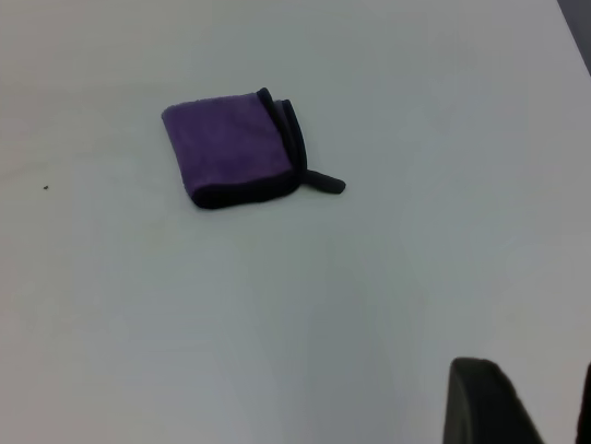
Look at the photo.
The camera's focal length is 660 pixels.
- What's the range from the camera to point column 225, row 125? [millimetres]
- 603 millimetres
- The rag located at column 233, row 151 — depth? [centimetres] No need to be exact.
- 59 centimetres
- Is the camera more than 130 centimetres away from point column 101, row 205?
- No
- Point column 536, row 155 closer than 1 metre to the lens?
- Yes
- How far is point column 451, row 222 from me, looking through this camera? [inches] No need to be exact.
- 22 inches
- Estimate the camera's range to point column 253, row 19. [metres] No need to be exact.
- 0.70 metres
